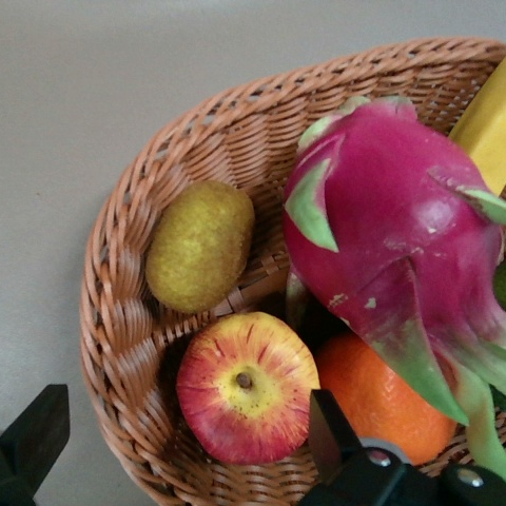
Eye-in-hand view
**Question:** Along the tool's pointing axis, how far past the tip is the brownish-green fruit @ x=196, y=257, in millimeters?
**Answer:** 31 millimeters

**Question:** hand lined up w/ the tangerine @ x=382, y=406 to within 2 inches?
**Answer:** no

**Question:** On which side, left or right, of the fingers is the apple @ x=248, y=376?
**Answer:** right

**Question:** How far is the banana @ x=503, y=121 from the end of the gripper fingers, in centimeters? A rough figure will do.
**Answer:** 23 centimeters

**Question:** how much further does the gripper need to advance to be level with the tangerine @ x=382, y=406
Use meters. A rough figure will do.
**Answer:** 0.03 meters

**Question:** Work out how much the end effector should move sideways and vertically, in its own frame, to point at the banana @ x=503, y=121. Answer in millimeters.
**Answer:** right by 169 millimeters; up by 132 millimeters

